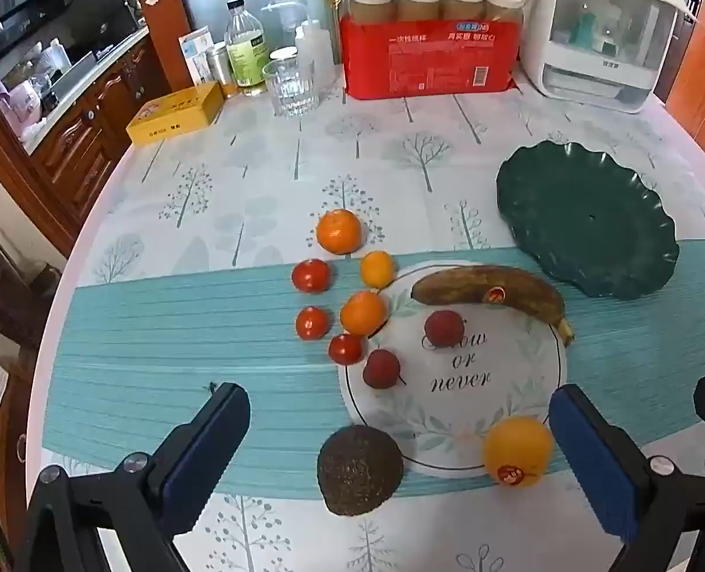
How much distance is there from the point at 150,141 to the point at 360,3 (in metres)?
0.452

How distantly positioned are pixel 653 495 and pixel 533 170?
16.62 inches

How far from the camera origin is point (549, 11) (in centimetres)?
37.1

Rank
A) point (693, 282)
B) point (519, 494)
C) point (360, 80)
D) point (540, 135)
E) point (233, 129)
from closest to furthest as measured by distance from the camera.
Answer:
point (519, 494)
point (693, 282)
point (540, 135)
point (360, 80)
point (233, 129)

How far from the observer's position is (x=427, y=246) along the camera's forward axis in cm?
36.5

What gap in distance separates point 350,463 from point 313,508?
7.6 cm

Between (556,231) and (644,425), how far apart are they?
0.228m

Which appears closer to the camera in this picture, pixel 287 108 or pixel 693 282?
pixel 693 282

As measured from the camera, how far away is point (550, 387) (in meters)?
0.270

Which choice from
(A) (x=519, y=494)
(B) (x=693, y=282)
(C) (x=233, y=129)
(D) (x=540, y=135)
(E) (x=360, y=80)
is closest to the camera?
(A) (x=519, y=494)

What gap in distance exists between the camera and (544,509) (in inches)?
8.51

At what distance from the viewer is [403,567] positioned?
0.212 m

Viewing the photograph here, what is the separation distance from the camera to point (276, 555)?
22.7 centimetres

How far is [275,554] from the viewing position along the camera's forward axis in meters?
0.227

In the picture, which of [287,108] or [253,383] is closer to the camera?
[253,383]

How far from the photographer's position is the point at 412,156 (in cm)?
44.3

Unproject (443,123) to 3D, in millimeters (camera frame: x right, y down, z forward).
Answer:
(129, -241, 480)

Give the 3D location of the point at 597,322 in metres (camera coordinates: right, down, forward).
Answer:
(0.239, 0.037, 0.292)

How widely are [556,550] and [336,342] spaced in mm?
260

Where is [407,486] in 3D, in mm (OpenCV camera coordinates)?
(39, 158, 248)

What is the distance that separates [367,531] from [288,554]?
70mm

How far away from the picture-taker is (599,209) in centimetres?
35.3
